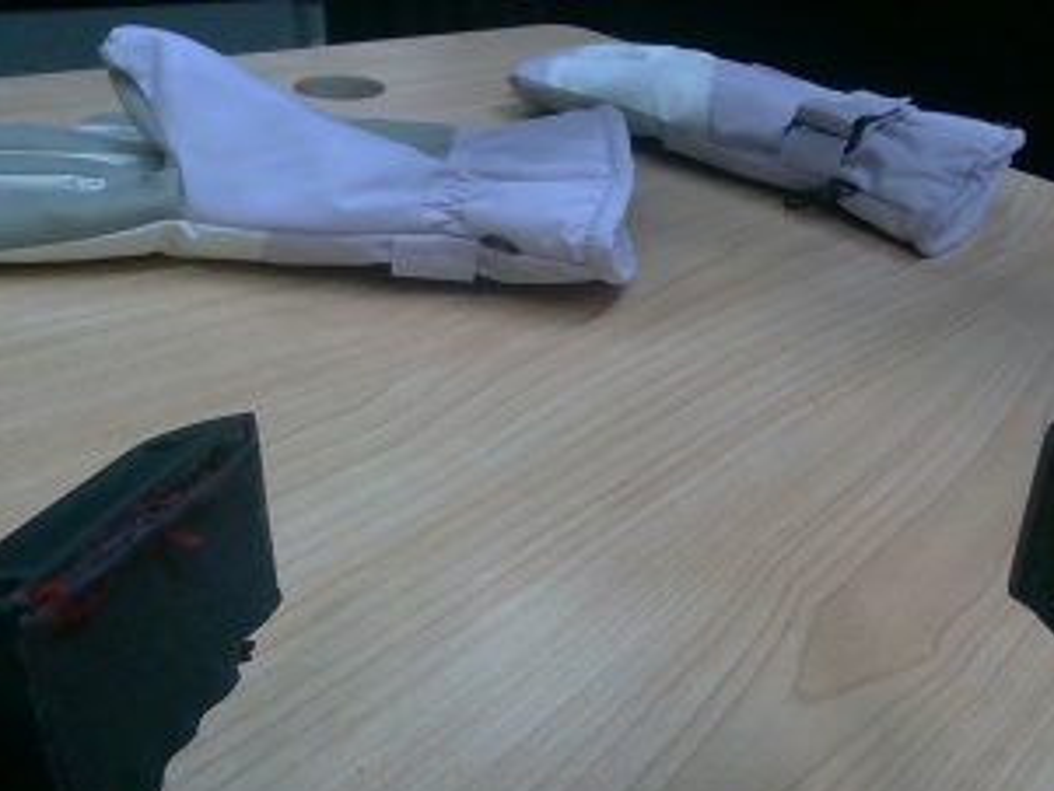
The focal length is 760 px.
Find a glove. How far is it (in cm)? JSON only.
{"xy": [884, 159], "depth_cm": 31.3}
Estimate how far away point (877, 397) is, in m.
0.230
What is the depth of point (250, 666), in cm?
14.1
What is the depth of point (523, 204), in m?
0.231
